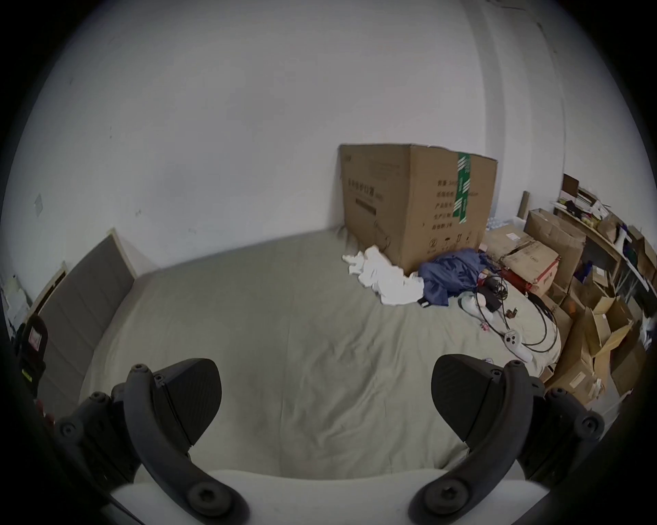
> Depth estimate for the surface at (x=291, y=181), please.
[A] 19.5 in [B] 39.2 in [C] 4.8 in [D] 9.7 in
[B] 39.2 in
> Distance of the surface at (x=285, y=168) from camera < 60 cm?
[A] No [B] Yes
[A] No
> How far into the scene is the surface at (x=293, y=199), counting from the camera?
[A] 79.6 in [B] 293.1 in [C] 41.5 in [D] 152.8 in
[C] 41.5 in
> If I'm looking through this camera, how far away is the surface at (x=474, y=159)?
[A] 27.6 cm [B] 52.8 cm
[B] 52.8 cm
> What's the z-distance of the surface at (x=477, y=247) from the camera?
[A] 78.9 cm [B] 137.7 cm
[A] 78.9 cm
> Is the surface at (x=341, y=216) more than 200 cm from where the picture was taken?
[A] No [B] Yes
[A] No
